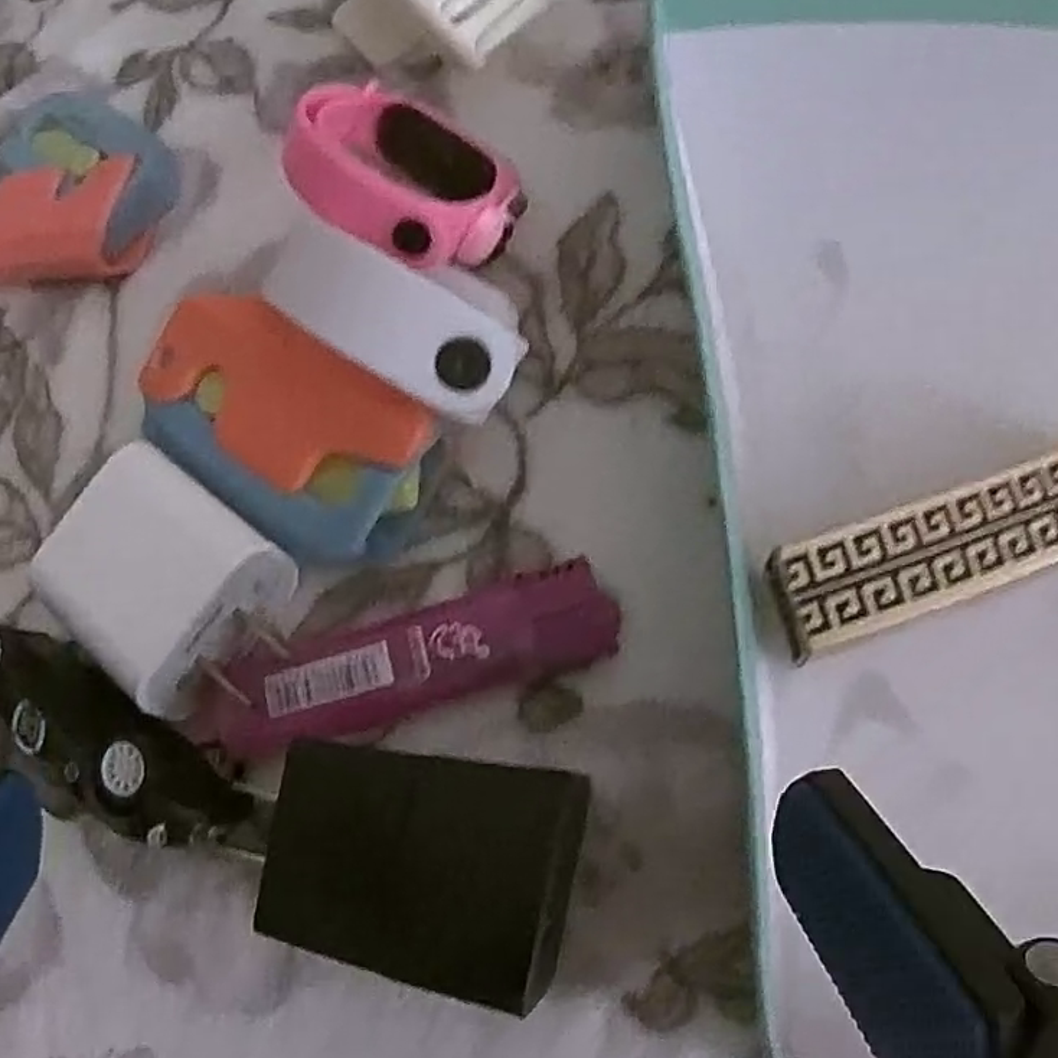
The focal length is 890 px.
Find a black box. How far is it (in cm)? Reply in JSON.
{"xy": [418, 879], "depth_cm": 13.8}
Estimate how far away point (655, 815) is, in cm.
15.6
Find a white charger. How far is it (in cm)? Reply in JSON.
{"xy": [160, 578], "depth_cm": 17.0}
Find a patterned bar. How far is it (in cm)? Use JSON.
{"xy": [953, 562], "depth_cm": 13.6}
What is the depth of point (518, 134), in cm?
21.2
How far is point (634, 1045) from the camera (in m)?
0.141
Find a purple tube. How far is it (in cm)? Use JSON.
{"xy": [414, 672], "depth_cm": 16.6}
